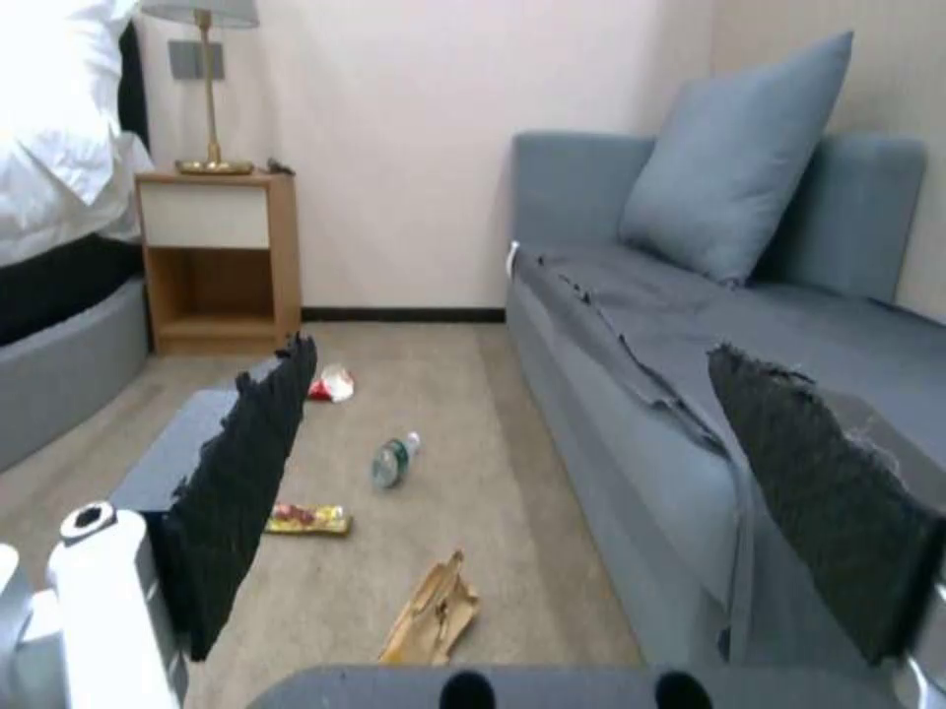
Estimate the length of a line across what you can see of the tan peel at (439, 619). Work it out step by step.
Physical size ≈ 8.8 cm
Edge pixels: (410, 600), (462, 634)
Size in pixels = sqrt((462 - 410)^2 + (634 - 600)^2) = 62 px
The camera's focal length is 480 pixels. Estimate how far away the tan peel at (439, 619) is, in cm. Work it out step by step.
Depth = focal length * physical size / size in pixels = 480 * 8.8 / 62 = 68.1 cm
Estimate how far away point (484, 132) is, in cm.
183.3
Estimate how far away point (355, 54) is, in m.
1.736
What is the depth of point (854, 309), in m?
1.039
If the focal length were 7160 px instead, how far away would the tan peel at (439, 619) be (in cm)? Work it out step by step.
Depth = focal length * physical size / size in pixels = 7160 * 8.8 / 62 = 1016.3 cm
